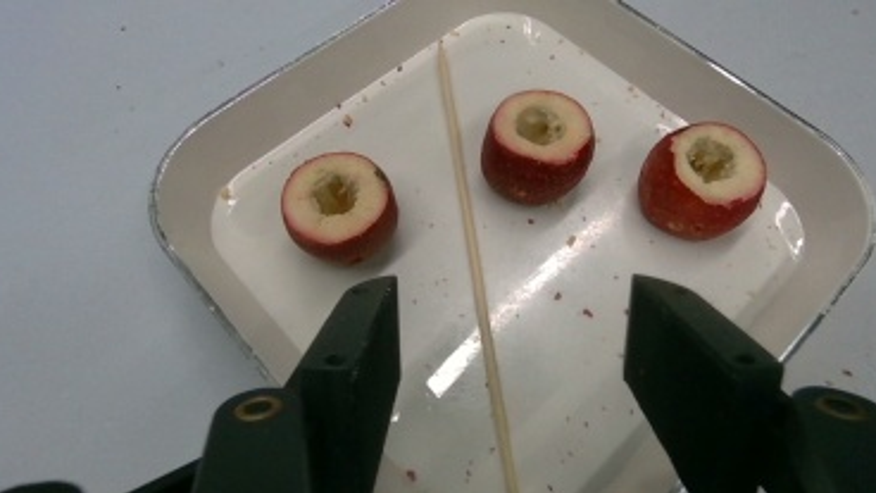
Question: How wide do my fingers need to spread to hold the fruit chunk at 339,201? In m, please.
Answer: 0.028 m.

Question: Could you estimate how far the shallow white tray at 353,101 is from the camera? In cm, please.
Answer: 16.7 cm.

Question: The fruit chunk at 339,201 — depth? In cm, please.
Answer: 13.8 cm.

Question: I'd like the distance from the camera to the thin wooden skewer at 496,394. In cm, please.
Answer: 12.8 cm.

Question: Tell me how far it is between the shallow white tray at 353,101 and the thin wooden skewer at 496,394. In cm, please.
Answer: 10.4 cm.

